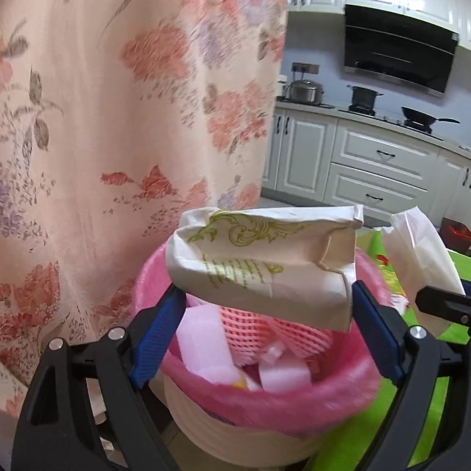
is the white paper bag at pixel (284, 263) over 1.3 in wide
True or false?
True.
Tell me how far it is between the white paper bag at pixel (284, 263) and the pink trash bag at pixel (347, 387). Measure in inches.
The distance is about 3.6 in.
